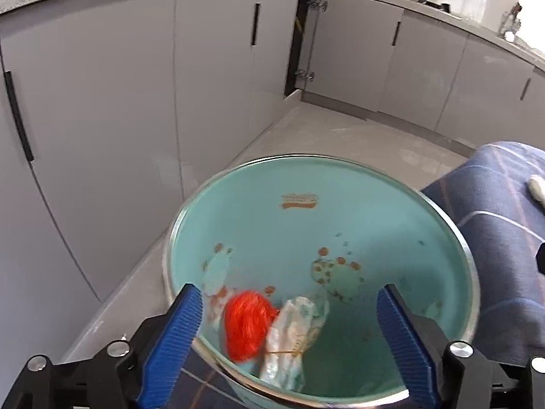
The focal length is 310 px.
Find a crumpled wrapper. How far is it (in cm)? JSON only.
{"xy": [293, 342], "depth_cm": 33.7}
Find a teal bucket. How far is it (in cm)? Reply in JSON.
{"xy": [387, 223], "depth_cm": 29.0}
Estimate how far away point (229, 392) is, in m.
0.309
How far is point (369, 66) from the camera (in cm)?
156.6
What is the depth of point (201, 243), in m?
0.241
